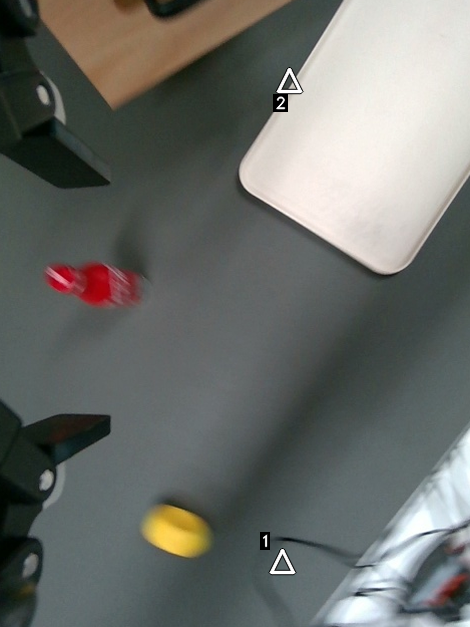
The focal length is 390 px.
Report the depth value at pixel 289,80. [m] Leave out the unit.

0.556

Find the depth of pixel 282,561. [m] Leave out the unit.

0.547

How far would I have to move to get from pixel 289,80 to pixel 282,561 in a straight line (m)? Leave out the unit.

0.693

